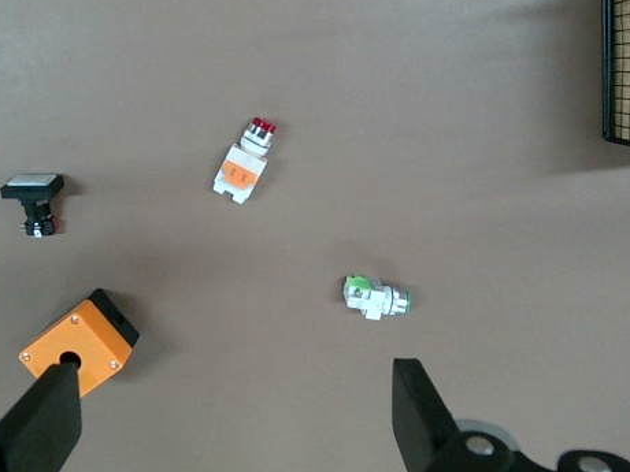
The Euclidean distance from the gripper fingertips to the orange block located at x=93, y=337 is 387 mm.
